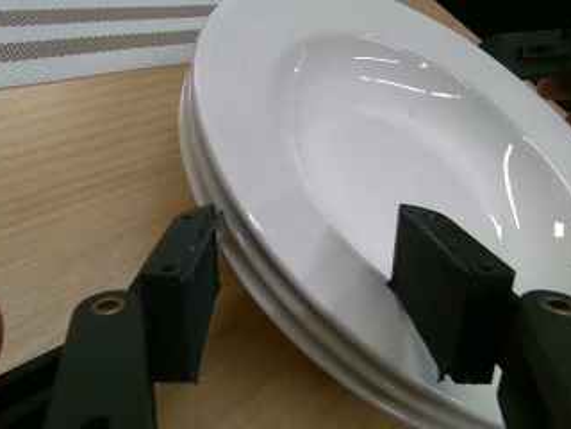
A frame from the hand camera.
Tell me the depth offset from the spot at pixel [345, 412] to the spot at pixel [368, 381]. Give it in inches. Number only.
-1.6
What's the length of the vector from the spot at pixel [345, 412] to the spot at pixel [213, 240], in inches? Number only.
3.3
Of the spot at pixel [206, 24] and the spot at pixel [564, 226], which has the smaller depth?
spot at pixel [206, 24]
